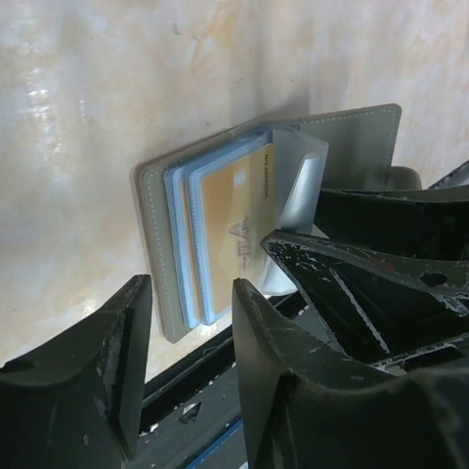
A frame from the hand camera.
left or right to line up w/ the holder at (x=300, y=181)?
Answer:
My answer: right.
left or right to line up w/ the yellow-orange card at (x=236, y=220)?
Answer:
My answer: right.
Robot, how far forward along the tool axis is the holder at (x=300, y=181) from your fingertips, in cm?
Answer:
That'd be 6.7 centimeters.
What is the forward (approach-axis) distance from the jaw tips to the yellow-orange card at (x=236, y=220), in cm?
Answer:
6.8 centimeters.
